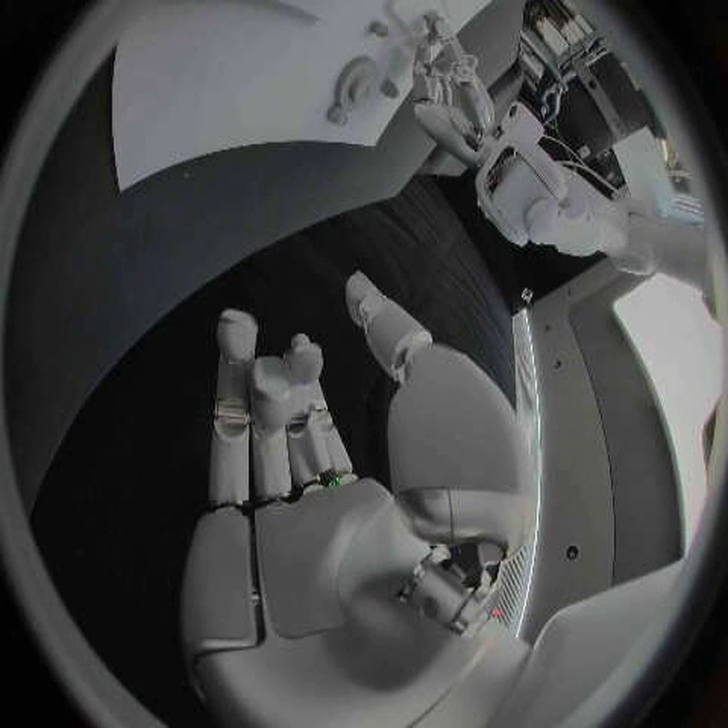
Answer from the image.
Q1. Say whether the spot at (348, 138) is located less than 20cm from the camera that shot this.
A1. No

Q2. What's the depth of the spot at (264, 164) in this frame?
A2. 18.4cm

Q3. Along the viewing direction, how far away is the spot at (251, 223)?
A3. 24.6cm

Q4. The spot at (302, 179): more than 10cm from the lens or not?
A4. Yes

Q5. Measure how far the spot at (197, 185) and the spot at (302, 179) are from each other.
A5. 17.4cm

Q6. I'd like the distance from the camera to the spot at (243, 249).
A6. 27.4cm

